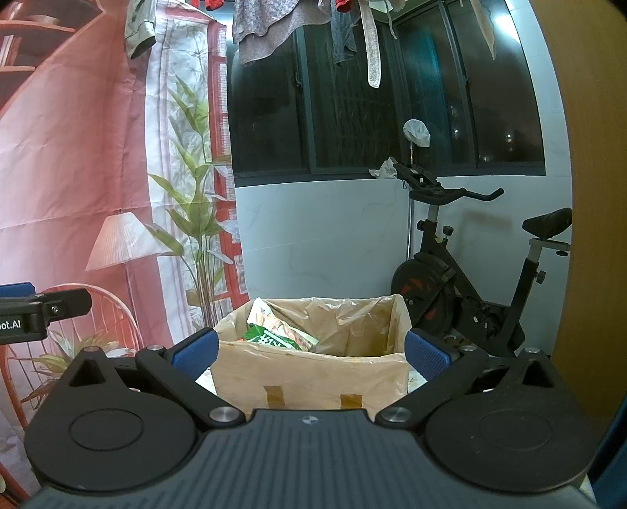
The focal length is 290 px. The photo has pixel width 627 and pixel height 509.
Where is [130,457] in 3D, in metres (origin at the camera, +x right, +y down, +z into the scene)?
(-0.033, 0.037, 0.037)

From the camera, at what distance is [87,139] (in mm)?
489

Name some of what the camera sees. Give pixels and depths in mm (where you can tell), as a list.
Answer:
- exercise bike (463, 282): 1262 mm
- box (309, 376): 365 mm
- green packet (274, 338)

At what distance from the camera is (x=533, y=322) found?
1107 mm

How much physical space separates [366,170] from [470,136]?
0.698m

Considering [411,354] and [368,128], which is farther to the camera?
[368,128]

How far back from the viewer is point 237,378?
40.4cm

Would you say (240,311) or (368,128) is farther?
(368,128)

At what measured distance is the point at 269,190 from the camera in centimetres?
138.8

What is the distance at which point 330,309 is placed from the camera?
55.2 cm

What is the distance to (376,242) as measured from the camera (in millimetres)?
1726

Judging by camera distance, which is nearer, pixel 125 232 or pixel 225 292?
pixel 125 232

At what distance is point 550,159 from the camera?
938 mm

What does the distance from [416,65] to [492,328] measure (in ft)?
5.935

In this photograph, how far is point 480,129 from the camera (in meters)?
1.370

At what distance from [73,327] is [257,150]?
4.197 feet

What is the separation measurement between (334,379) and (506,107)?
1610 mm

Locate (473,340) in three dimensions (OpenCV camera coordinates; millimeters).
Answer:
(791, 397, 1215)
